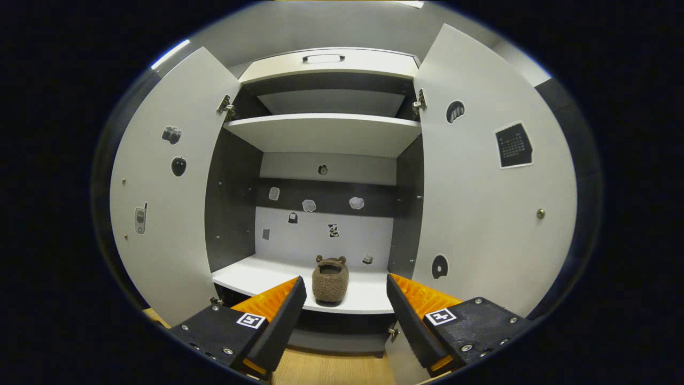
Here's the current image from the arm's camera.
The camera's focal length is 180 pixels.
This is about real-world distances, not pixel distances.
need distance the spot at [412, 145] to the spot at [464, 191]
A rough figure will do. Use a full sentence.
The 3D distance between the spot at [412, 145] and the spot at [464, 191] comes to 29 centimeters.
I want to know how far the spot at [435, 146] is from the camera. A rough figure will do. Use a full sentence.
From where the picture was taken, the spot at [435, 146] is about 25 centimeters away.
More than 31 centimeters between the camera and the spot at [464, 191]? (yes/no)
No.
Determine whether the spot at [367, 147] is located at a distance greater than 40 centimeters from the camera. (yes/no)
Yes.
